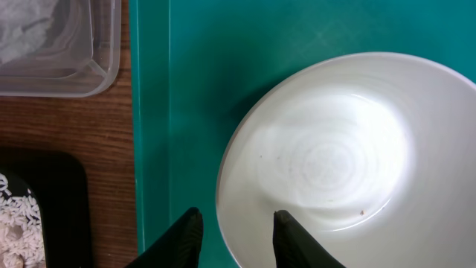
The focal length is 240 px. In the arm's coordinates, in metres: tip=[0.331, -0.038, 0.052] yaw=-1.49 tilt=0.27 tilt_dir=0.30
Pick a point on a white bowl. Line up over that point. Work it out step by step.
White bowl: pixel (351, 152)
Going straight down, the gripper lands at: (241, 180)
Gap right in the image ≈ 0.061 m
Gap up in the image ≈ 0.016 m
Image right, in the arm's axes = (cos(yaw), sin(yaw)) = (cos(-1.49), sin(-1.49)) = (0.081, -0.997)
Image up, in the arm's axes = (-sin(yaw), cos(yaw)) = (0.997, 0.081)
Move = gap right × image right + gap up × image up = 0.061 × (0.081, -0.997) + 0.016 × (0.997, 0.081) = (0.021, -0.060) m
Target = tip + move = (0.331, -0.038) + (0.021, -0.060) = (0.352, -0.098) m
Length of the move = √(0.021² + (-0.060)²) = 0.064 m
Lined up before moving (within 0.02 m)? 0.064 ≥ 0.02, so no
